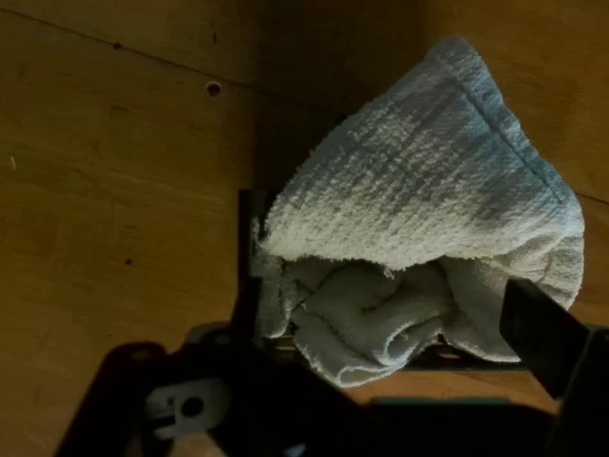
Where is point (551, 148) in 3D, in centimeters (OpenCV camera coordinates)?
(17.6, -5.7, 33.5)

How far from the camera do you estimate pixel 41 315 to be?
322mm

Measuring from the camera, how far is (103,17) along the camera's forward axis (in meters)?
0.307

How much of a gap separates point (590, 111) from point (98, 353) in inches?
15.33

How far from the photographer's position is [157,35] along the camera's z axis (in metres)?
0.310

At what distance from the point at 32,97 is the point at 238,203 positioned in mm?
157

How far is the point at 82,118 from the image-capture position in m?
0.312

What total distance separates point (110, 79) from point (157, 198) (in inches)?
3.36

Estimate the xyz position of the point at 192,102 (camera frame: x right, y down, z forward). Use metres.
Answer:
(-0.076, -0.086, 0.316)

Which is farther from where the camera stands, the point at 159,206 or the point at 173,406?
the point at 159,206

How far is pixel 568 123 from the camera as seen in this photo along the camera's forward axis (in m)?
0.334

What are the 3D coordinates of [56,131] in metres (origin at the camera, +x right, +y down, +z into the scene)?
(-0.167, -0.066, 0.312)

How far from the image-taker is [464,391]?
349 mm

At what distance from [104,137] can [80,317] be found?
0.127 meters

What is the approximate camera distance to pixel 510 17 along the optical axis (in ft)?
1.062

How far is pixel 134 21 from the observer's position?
30.9 centimetres

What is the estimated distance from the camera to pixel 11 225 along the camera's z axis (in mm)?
315

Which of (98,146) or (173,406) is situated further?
(98,146)

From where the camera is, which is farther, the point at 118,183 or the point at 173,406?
the point at 118,183

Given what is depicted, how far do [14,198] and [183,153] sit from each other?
11.8 centimetres

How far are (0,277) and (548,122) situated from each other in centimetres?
39.7
